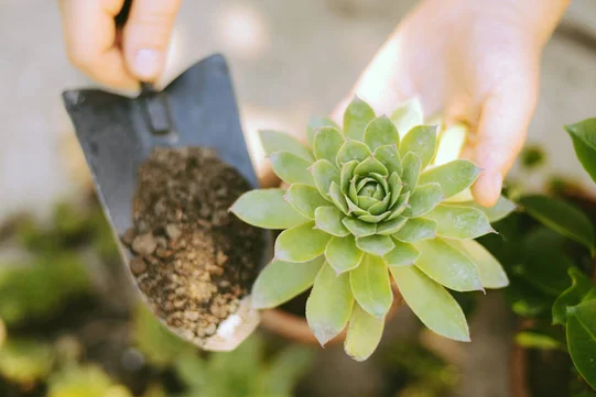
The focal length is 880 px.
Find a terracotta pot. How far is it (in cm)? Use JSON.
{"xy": [302, 326], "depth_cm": 48.0}
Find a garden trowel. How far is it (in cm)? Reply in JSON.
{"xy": [166, 128], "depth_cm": 46.0}
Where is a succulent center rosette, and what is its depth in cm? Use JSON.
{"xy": [372, 223], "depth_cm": 37.8}
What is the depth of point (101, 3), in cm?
42.6
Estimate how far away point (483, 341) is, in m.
0.572
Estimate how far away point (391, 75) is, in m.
0.472
